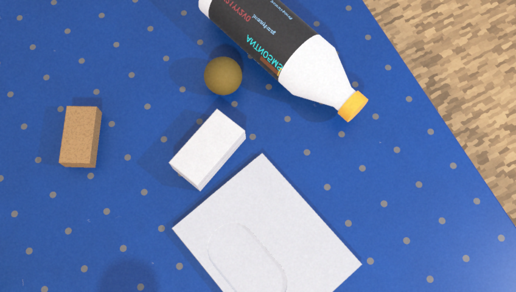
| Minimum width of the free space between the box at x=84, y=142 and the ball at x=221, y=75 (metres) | 0.114 |
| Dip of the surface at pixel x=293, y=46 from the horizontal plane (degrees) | 12 |
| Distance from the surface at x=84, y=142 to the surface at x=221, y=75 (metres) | 0.153 |
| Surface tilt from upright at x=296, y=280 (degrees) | 90 |
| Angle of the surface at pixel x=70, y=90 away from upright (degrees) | 90 |
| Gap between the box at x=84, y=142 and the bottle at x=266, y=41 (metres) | 0.149 |
